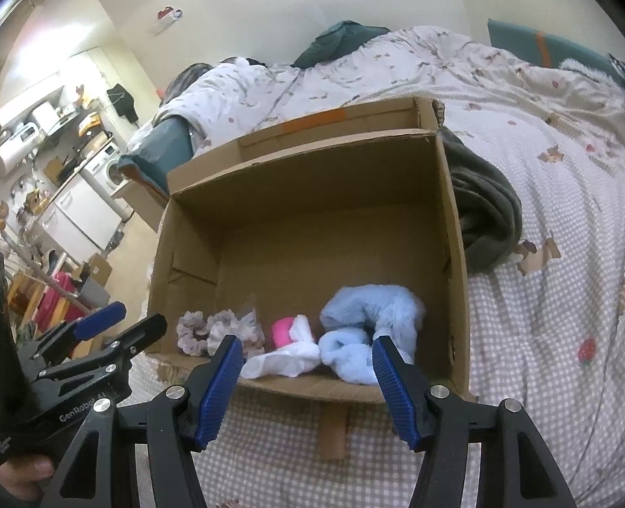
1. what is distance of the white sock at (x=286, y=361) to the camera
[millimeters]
181 millimeters
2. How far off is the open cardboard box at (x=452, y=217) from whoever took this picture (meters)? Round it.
0.15 meters
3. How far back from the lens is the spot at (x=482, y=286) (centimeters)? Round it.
22 centimeters
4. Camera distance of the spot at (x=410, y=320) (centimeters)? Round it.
17 centimeters
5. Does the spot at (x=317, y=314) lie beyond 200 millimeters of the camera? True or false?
true
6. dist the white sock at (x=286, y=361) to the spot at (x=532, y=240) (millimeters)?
284 millimeters
